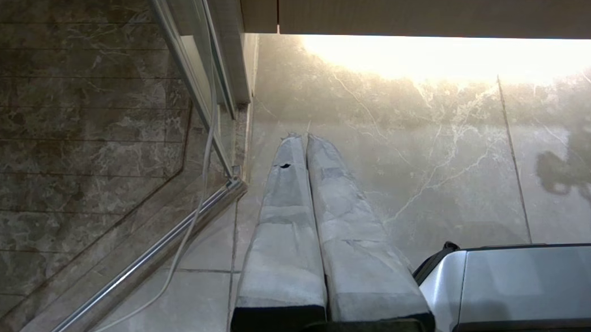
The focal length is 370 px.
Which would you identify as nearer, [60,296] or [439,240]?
[60,296]

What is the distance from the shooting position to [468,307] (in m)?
0.46

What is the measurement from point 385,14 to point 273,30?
184mm

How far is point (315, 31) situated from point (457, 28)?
9.29 inches

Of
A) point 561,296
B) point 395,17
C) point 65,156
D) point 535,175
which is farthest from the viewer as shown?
point 535,175

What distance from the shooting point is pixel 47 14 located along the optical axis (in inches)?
32.29

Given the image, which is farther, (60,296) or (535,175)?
(535,175)

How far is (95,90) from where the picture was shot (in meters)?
0.76

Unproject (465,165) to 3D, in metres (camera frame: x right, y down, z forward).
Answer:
(0.347, -0.001, 0.791)

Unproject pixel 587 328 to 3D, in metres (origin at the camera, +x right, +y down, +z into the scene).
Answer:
(0.341, 0.192, 0.458)

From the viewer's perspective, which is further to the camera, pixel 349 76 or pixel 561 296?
pixel 349 76

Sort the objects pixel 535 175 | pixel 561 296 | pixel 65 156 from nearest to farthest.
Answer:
pixel 561 296 → pixel 65 156 → pixel 535 175

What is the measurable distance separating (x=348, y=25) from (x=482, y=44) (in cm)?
45.5

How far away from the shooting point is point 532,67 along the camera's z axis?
2.909 feet

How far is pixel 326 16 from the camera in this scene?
23.37 inches

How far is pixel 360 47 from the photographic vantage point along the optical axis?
877 millimetres

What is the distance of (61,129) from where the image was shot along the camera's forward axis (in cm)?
72.2

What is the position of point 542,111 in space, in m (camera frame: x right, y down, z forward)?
(0.539, -0.120, 0.848)

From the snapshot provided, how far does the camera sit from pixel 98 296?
61.1cm

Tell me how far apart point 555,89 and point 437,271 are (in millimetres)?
647

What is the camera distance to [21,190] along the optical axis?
26.23 inches

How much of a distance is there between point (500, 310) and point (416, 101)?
494 mm

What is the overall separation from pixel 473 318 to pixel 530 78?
65.2 centimetres
